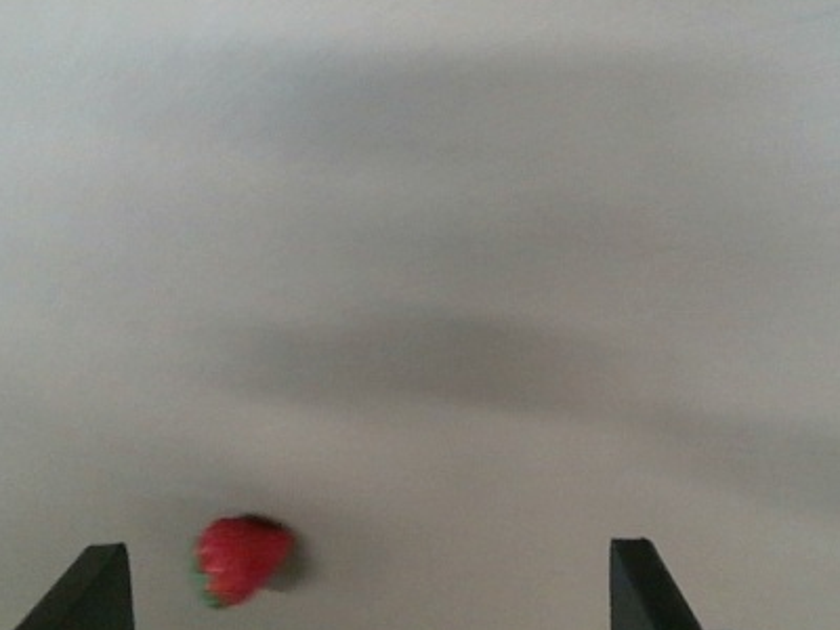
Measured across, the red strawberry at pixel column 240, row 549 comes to 1.2 in.
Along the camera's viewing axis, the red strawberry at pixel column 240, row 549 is 12.0 in out.
